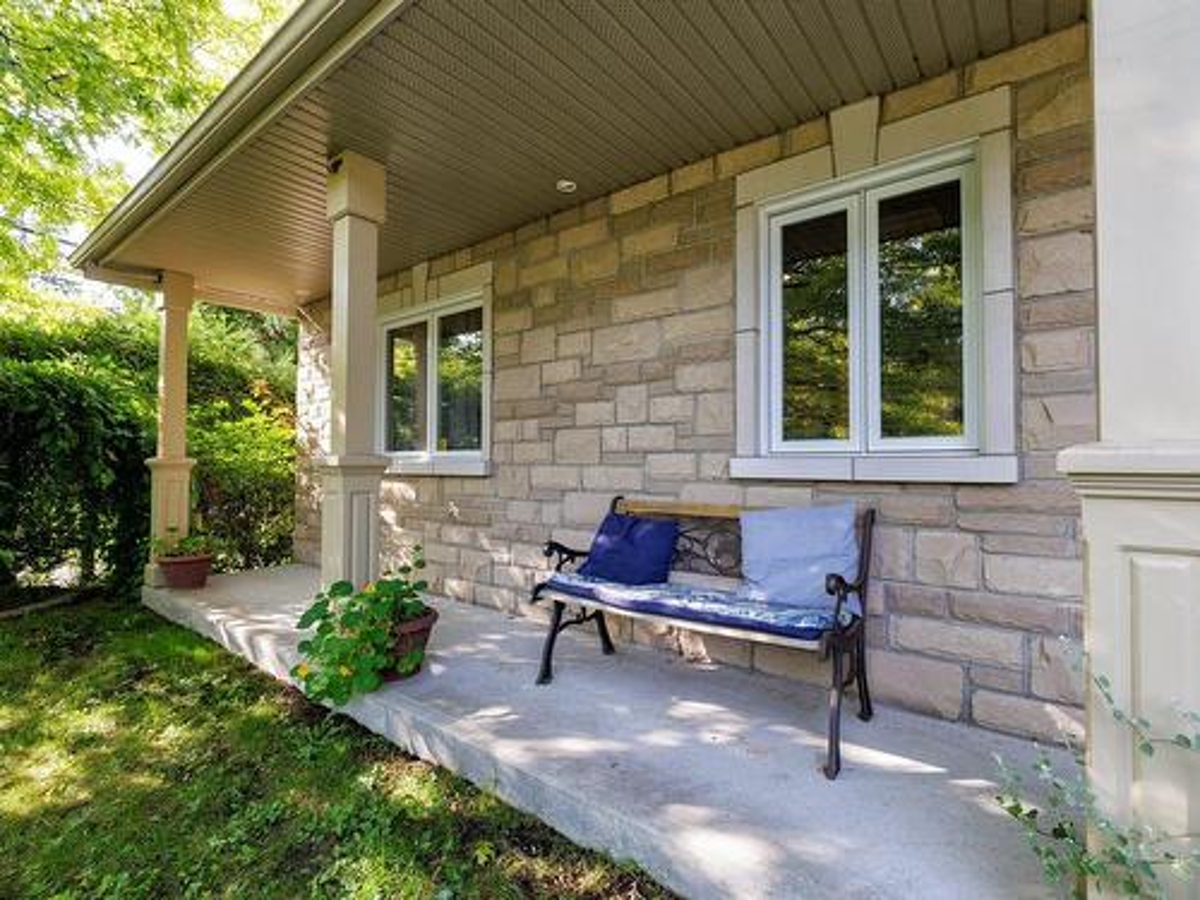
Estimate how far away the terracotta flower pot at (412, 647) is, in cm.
298.7
